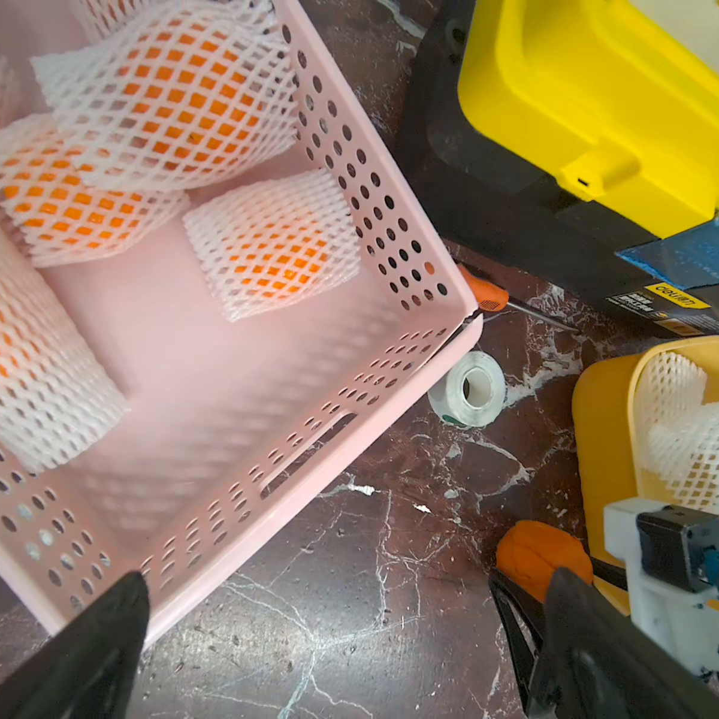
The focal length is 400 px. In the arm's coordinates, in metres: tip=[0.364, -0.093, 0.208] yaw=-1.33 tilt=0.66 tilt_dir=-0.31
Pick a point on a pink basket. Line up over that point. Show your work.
Pink basket: at (221, 453)
Where the gripper would land: (243, 468)
Error right in the image ≈ -0.012 m
Error up in the image ≈ 0.008 m
Image right, in the arm's axes = (cos(yaw), sin(yaw)) = (cos(-1.33), sin(-1.33)) = (0.238, -0.971)
Image up, in the arm's axes = (-sin(yaw), cos(yaw)) = (0.971, 0.238)
Move = error right × image right + error up × image up = -0.012 × (0.238, -0.971) + 0.008 × (0.971, 0.238) = (0.005, 0.014) m
New position = tip + move = (0.364, -0.093) + (0.005, 0.014) = (0.369, -0.079) m
Length of the move = √(0.005² + 0.014²) = 0.015 m
Lined up before moving (within 0.02 m)? 0.015 < 0.02, so yes
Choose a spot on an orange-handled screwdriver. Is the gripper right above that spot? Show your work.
Orange-handled screwdriver: at (493, 298)
Where the gripper would land: (243, 468)
Error right in the image ≈ 0.192 m
Error up in the image ≈ 0.115 m
Image right, in the arm's axes = (cos(yaw), sin(yaw)) = (cos(-1.33), sin(-1.33)) = (0.238, -0.971)
Image up, in the arm's axes = (-sin(yaw), cos(yaw)) = (0.971, 0.238)
Move = error right × image right + error up × image up = 0.192 × (0.238, -0.971) + 0.115 × (0.971, 0.238) = (0.157, -0.159) m
New position = tip + move = (0.364, -0.093) + (0.157, -0.159) = (0.521, -0.252) m
Length of the move = √(0.157² + (-0.159)²) = 0.223 m
Lined up (within 0.02 m)? 0.223 ≥ 0.02, so no
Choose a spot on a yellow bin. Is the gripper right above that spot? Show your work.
Yellow bin: at (613, 480)
Where the gripper would land: (243, 468)
Error right in the image ≈ 0.288 m
Error up in the image ≈ -0.023 m
Image right, in the arm's axes = (cos(yaw), sin(yaw)) = (cos(-1.33), sin(-1.33)) = (0.238, -0.971)
Image up, in the arm's axes = (-sin(yaw), cos(yaw)) = (0.971, 0.238)
Move = error right × image right + error up × image up = 0.288 × (0.238, -0.971) + (-0.023) × (0.971, 0.238) = (0.046, -0.285) m
New position = tip + move = (0.364, -0.093) + (0.046, -0.285) = (0.410, -0.378) m
Length of the move = √(0.046² + (-0.285)²) = 0.289 m
Lined up (within 0.02 m)? 0.289 ≥ 0.02, so no
